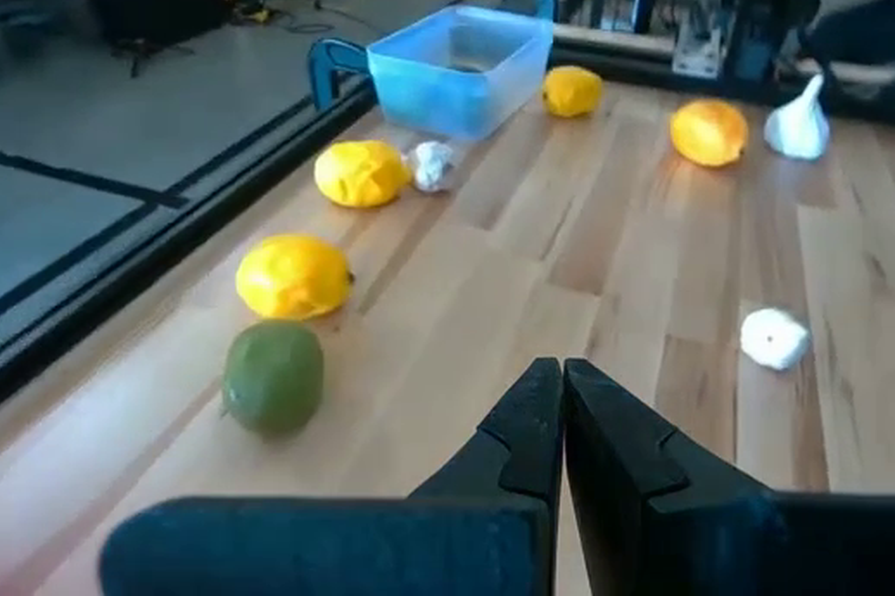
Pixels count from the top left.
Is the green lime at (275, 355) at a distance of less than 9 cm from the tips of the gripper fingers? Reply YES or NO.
NO
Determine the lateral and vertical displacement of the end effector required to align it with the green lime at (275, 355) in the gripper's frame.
The sideways and vertical offset from the gripper's axis to the green lime at (275, 355) is 124 mm left and 64 mm down.
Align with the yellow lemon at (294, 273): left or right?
The answer is left.
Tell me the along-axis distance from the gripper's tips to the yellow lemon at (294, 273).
Roughly 196 mm.
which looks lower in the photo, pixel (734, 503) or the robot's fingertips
In the photo, pixel (734, 503) appears lower than the robot's fingertips.
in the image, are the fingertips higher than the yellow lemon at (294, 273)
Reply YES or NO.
NO.
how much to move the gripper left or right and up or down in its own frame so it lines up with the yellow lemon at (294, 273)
The gripper should go 132 mm left and 42 mm down.
